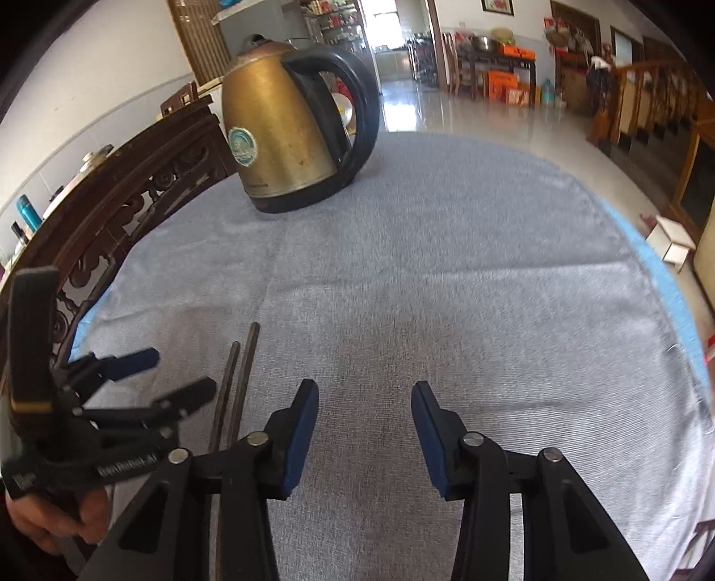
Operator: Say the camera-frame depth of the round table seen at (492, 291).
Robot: Roughly 196 mm.
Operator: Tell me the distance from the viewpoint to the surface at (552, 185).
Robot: Depth: 264 mm.
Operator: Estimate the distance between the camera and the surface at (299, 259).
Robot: Around 257 mm.
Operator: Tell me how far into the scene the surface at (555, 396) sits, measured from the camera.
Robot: 141 mm.
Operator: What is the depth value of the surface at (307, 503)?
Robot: It's 135 mm away.
